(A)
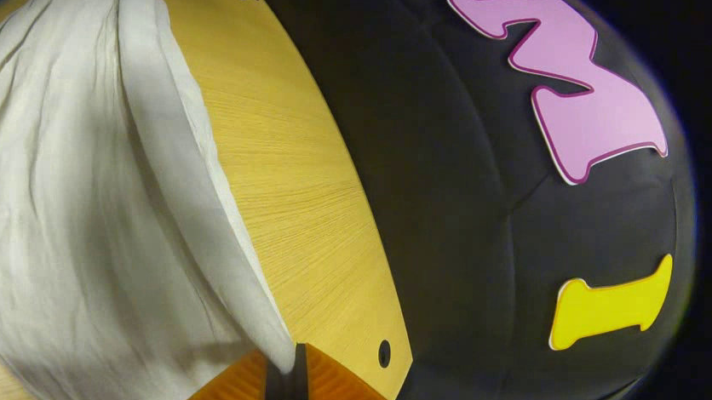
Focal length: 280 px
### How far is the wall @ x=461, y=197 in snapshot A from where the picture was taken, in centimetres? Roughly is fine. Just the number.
45

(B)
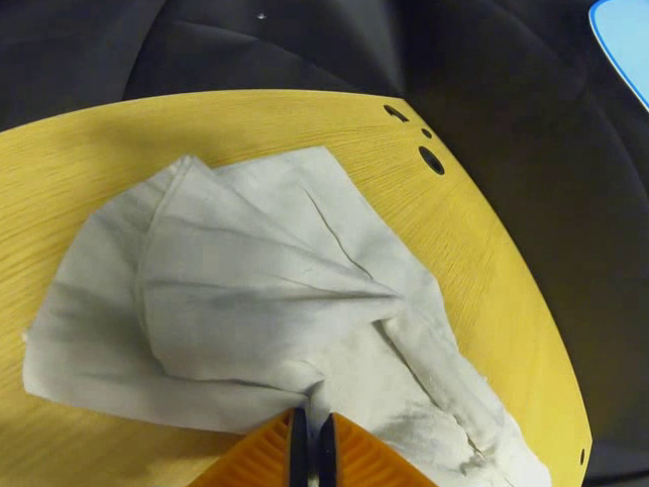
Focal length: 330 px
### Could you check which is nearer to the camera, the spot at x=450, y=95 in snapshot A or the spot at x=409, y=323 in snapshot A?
spot at x=450, y=95 in snapshot A

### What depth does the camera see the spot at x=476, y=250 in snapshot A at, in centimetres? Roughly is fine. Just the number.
45

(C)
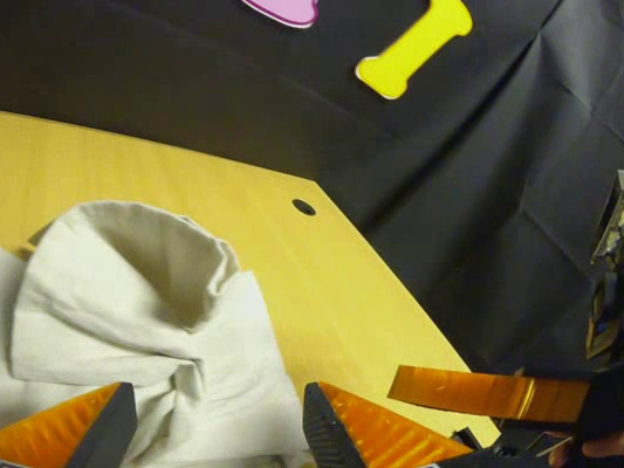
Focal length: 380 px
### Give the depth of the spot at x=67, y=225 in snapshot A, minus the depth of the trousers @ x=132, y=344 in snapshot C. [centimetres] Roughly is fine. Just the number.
-12

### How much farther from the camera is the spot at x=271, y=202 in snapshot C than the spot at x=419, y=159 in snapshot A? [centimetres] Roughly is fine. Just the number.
19

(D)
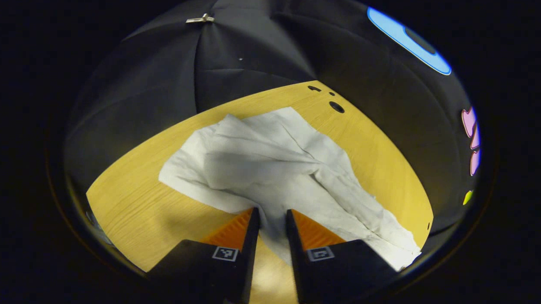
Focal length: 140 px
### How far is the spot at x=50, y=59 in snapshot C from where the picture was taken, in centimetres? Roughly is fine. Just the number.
35

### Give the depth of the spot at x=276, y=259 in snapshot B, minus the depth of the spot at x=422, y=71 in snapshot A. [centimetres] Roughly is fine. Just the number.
-26

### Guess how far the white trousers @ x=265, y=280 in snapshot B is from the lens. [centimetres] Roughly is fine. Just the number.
15

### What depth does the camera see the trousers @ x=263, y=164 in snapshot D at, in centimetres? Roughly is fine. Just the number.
15

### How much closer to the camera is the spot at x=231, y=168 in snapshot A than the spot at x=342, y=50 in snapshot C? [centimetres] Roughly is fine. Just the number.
32

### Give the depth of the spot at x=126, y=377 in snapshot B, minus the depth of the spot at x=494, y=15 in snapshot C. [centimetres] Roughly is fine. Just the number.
-51

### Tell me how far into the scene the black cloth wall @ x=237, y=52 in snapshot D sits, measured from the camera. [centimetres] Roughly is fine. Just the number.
39

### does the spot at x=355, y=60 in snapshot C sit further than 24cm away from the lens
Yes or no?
yes

